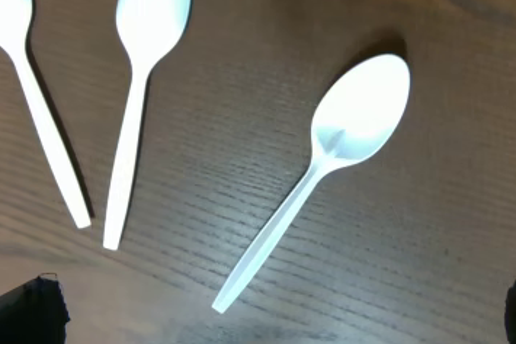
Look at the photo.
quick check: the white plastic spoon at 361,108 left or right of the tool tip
For the white plastic spoon at 361,108, it's right.
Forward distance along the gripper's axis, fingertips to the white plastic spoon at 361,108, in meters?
0.141 meters or so.
